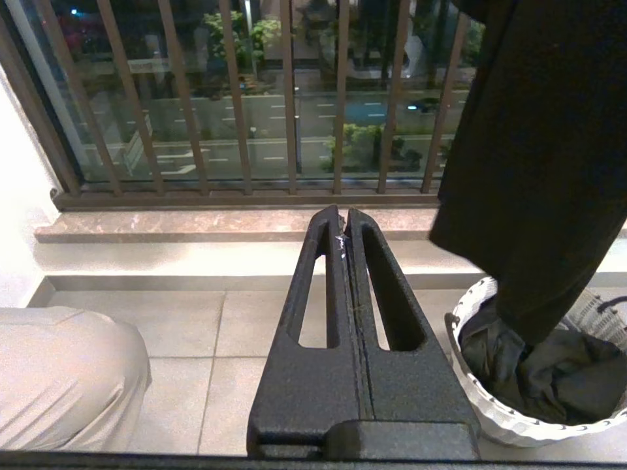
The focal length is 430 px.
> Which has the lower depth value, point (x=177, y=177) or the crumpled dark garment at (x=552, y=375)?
The crumpled dark garment at (x=552, y=375) is closest.
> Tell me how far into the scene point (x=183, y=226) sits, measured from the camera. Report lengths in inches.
Around 48.6in.
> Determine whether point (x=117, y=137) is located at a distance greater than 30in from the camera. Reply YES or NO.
YES
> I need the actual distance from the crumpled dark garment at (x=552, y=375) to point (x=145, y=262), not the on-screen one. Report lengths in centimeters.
Looks like 113.9cm.
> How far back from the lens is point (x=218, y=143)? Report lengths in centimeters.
The depth is 117.6cm.
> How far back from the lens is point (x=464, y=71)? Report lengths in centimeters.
It's about 103.8cm away.
